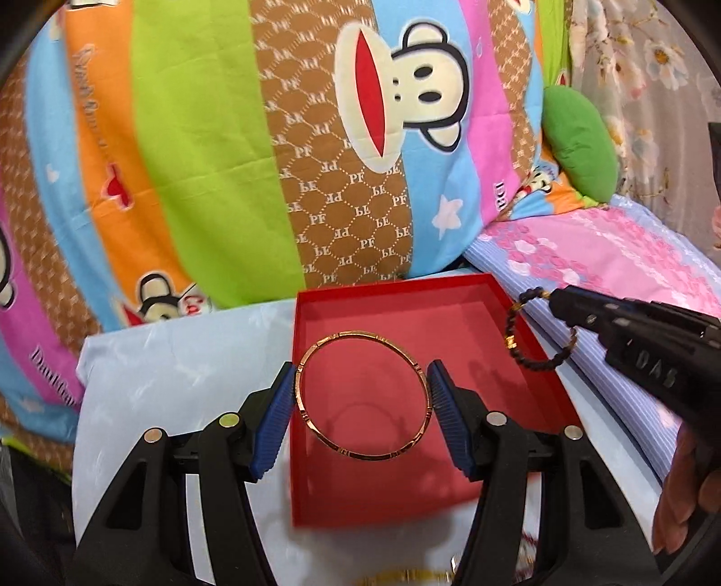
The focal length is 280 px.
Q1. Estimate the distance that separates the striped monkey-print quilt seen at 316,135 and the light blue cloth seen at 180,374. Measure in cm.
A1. It comes to 31.4 cm.

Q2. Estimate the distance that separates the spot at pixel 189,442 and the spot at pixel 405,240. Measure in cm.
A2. It comes to 31.4 cm.

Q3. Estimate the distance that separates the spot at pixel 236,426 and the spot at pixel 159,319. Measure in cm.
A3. It comes to 34.7 cm.

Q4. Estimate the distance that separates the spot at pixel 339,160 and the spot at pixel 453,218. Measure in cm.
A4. It comes to 17.8 cm.

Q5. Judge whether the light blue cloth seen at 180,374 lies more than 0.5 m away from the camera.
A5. No

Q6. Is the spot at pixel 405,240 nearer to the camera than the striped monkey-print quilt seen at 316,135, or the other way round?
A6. Should be the striped monkey-print quilt seen at 316,135.

